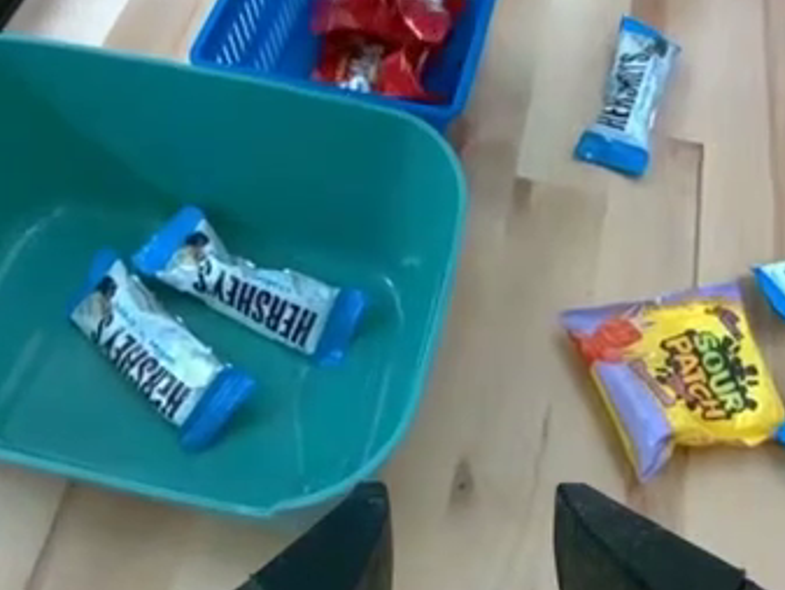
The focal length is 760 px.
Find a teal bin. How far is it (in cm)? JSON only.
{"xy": [52, 141], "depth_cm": 29.9}
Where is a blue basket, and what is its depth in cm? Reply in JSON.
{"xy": [257, 38], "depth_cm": 34.6}
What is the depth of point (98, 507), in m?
0.273
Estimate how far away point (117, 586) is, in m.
0.261
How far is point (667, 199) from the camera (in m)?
0.349
